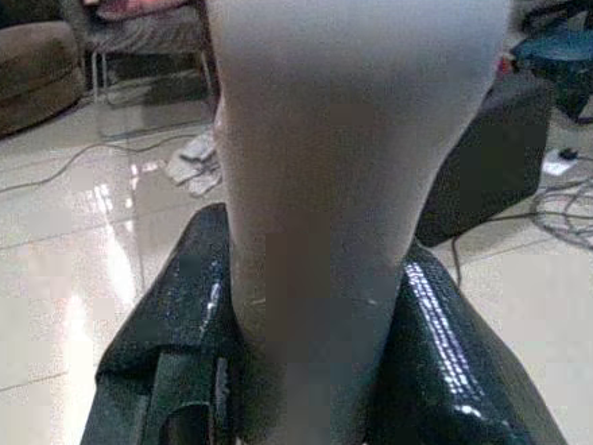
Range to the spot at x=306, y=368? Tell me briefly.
Estimated at 6.6 cm.

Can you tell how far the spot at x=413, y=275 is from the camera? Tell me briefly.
Somewhere near 7.3 cm.

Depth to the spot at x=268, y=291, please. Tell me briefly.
The depth is 6.1 cm.

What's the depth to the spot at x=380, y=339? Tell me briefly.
Looks like 6.8 cm.

